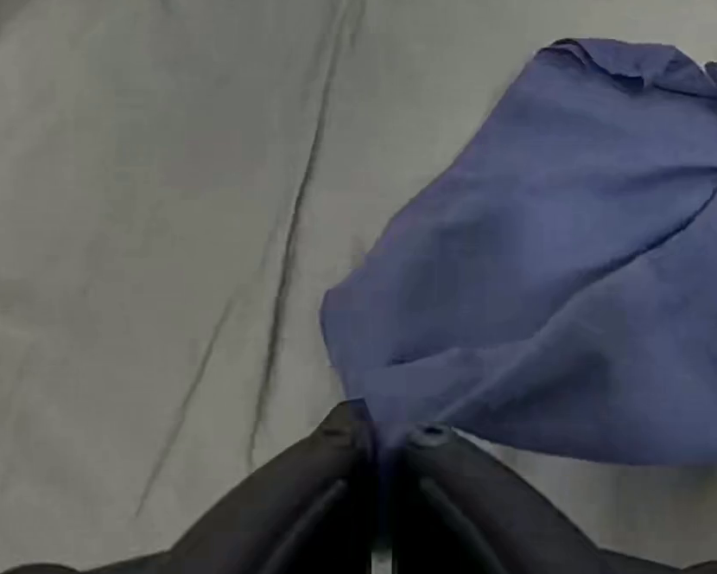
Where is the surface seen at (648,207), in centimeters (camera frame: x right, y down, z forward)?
(18.8, -4.6, 27.9)

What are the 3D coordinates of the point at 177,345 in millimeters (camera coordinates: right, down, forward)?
(-90, 31, 237)

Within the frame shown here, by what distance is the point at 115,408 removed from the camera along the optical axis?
0.22 m

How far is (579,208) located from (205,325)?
220 mm

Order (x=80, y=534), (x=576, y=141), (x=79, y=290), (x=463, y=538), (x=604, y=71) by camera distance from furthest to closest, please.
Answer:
(x=604, y=71), (x=576, y=141), (x=79, y=290), (x=80, y=534), (x=463, y=538)

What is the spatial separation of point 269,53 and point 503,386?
11.81 inches

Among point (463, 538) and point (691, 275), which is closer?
point (463, 538)

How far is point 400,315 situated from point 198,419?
0.11 meters

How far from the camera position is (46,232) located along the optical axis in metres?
0.27

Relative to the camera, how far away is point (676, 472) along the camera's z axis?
0.21 meters

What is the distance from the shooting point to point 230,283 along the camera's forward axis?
255mm

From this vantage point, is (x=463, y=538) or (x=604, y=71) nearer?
(x=463, y=538)

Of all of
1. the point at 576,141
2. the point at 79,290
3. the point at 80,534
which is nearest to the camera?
the point at 80,534

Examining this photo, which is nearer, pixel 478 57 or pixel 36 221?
pixel 36 221

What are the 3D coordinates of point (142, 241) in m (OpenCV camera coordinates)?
(-0.124, -0.023, 0.265)

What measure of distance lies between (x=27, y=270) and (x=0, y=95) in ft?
0.66

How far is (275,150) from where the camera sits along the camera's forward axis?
11.84 inches

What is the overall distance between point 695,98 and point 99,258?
18.61 inches

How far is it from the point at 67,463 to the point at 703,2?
0.81m

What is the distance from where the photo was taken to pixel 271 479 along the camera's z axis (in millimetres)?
81

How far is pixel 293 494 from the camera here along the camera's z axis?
77 millimetres

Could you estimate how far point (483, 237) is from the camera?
0.25 meters

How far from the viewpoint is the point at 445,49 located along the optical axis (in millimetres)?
363
